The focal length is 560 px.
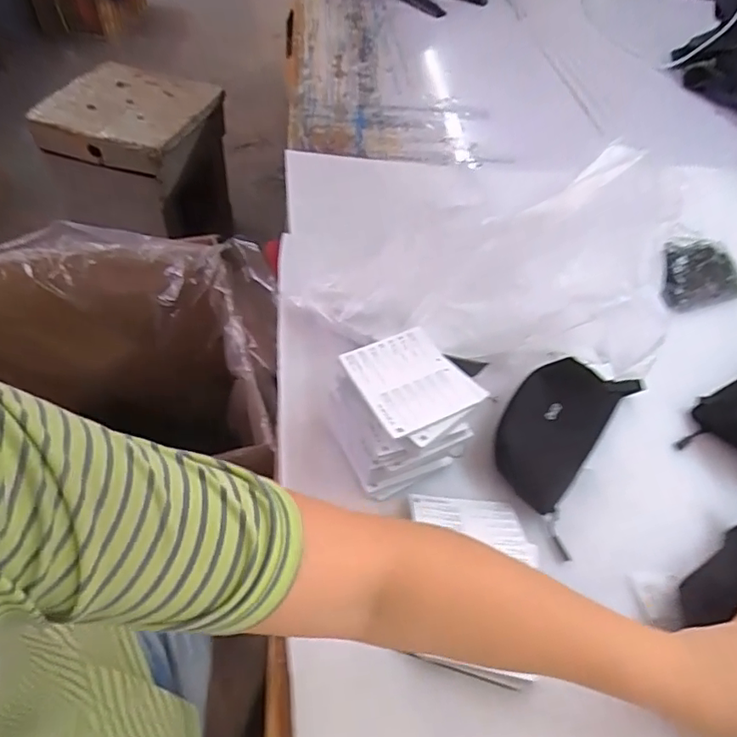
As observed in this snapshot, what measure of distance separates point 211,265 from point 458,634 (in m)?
0.83

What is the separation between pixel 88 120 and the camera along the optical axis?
1.52 meters

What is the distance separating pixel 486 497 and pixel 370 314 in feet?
0.75

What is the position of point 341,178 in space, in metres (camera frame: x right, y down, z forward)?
(-0.049, -0.349, 1.027)

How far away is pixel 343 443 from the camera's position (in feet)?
1.84

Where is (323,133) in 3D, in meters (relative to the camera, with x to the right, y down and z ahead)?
(-0.084, -0.440, 1.046)

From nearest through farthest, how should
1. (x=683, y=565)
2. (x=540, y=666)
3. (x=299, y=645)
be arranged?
(x=540, y=666), (x=299, y=645), (x=683, y=565)

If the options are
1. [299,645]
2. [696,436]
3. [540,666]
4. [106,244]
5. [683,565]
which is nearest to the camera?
[540,666]

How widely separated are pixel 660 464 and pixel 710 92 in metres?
1.09

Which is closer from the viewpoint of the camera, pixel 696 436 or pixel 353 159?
pixel 696 436

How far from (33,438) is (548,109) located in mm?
1018

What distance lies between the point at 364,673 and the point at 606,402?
1.256 ft

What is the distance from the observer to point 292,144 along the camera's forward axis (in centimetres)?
98.7

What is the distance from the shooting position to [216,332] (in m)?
1.04

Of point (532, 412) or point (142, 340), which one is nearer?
point (532, 412)

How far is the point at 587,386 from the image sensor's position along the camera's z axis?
24.22 inches

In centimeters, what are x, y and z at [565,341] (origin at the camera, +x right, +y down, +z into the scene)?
(20.8, -2.8, 58.8)

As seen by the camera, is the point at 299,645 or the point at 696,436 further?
the point at 696,436

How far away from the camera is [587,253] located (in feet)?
1.89

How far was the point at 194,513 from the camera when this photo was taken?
0.765 feet

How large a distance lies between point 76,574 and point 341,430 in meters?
0.37

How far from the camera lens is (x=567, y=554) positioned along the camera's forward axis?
0.52m

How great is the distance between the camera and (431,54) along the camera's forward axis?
1.72 metres
